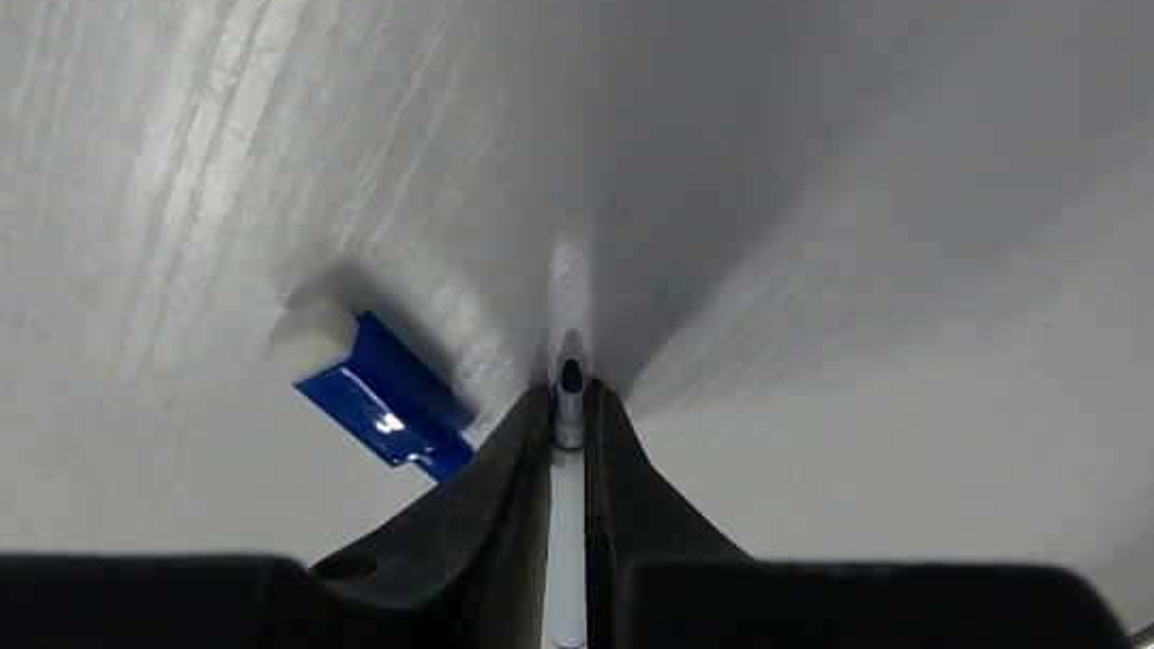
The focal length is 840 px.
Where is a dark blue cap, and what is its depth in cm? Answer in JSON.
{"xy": [386, 399], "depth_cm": 13.2}
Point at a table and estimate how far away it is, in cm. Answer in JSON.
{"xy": [861, 118], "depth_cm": 11.5}
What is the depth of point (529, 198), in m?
0.122
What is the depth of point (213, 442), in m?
0.152
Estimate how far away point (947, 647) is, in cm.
3.3
